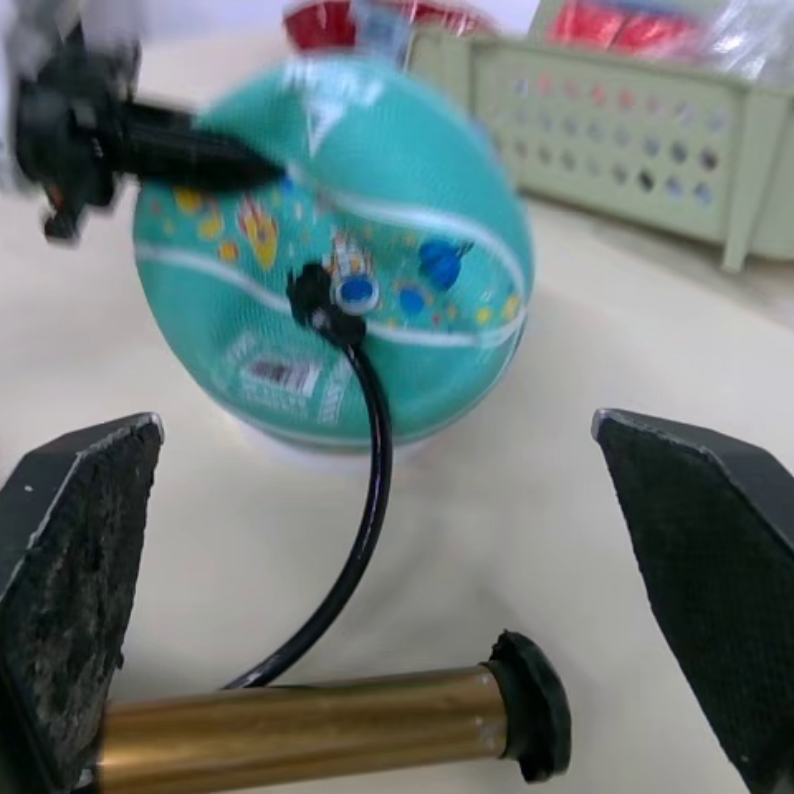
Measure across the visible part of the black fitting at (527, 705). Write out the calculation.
Physical span ≈ 2.0 cm
Edges: (507, 710), (566, 697)
Span in the image = sqrt((566 - 507)^2 + (710 - 697)^2) = 60 px
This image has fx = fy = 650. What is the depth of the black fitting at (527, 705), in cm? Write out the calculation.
Depth = focal length * physical span / span in the image = 650 * 2.0 / 60 = 21.7 cm
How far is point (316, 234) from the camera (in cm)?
26.8
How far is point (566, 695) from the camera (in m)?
0.22
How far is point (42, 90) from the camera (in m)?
0.25
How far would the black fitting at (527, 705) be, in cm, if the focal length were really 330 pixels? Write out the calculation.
Depth = focal length * physical span / span in the image = 330 * 2.0 / 60 = 11.0 cm
